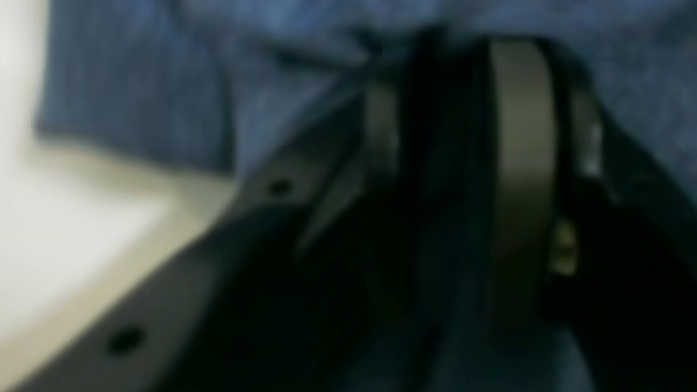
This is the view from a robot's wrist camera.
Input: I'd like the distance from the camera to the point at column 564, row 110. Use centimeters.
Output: 8.8 centimeters
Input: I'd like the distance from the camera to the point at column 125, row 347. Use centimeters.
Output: 6.9 centimeters
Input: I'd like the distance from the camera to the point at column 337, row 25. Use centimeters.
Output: 10.8 centimeters
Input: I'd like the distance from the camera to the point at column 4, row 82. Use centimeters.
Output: 13.1 centimeters
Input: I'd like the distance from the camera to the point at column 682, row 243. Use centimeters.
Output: 6.9 centimeters
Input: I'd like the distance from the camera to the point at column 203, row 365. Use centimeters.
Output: 6.7 centimeters
